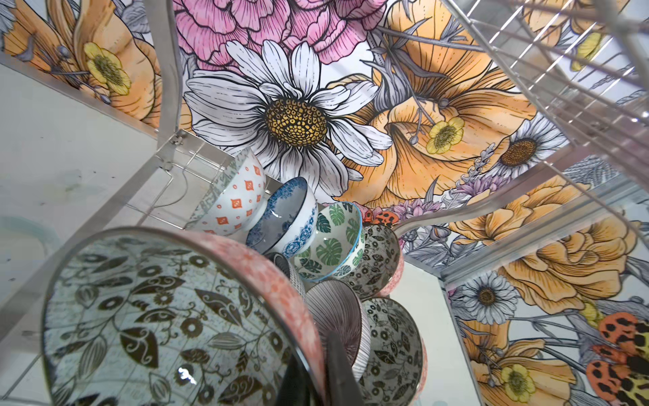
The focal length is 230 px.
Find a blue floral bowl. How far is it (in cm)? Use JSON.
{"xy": [289, 202], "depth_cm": 34.6}
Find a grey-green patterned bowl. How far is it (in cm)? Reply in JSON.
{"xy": [332, 257], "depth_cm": 35.8}
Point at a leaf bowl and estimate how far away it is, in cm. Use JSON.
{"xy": [176, 320], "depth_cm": 12.0}
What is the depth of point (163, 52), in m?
0.219
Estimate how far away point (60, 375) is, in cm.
9.2
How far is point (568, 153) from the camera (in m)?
0.225
